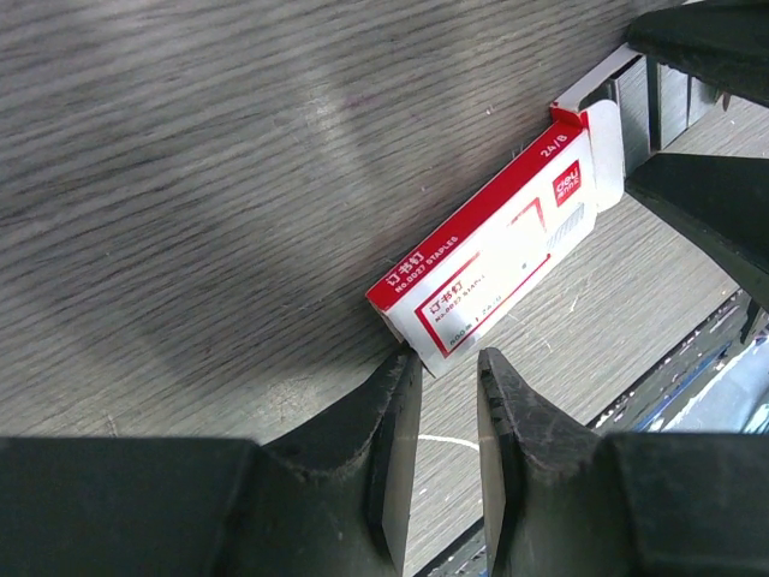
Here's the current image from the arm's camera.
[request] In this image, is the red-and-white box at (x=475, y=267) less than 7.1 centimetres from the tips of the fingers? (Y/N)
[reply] Y
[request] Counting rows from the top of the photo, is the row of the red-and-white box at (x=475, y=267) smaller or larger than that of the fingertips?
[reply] smaller
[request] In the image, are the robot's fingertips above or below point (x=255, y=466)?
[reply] above
